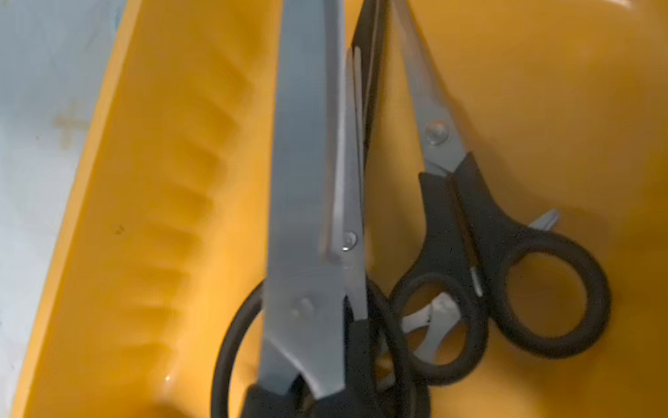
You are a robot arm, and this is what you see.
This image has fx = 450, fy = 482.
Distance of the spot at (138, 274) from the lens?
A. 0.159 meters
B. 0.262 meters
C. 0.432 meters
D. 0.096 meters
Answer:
A
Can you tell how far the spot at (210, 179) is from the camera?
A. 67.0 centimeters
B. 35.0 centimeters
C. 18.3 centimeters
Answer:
C
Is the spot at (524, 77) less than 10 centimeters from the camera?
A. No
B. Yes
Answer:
A
